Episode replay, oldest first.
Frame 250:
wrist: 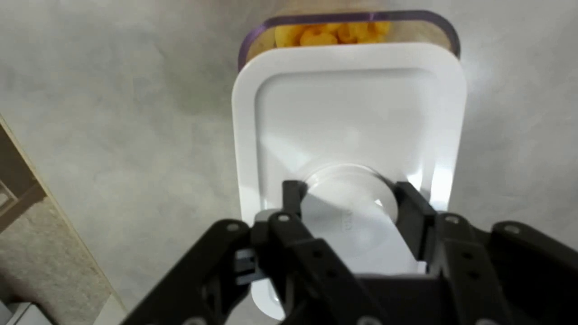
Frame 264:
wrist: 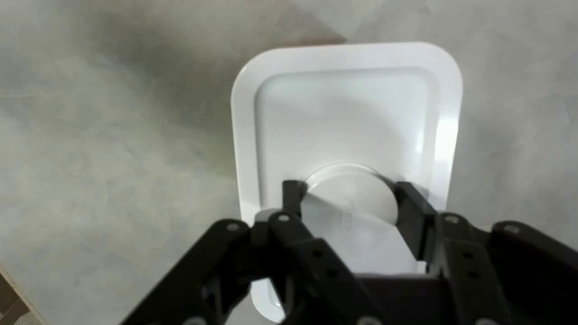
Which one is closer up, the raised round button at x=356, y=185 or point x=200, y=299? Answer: point x=200, y=299
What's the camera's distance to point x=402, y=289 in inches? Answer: 3.6
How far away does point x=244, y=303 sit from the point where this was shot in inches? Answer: 16.1
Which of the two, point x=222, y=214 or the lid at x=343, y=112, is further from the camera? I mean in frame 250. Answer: point x=222, y=214
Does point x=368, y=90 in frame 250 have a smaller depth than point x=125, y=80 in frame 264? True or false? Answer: True.
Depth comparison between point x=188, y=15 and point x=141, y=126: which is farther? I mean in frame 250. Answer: point x=141, y=126
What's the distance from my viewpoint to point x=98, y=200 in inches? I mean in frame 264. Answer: 13.9
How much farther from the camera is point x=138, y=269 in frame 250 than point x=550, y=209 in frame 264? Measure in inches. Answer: 4.9
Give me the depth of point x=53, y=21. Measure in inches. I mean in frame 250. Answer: 12.1
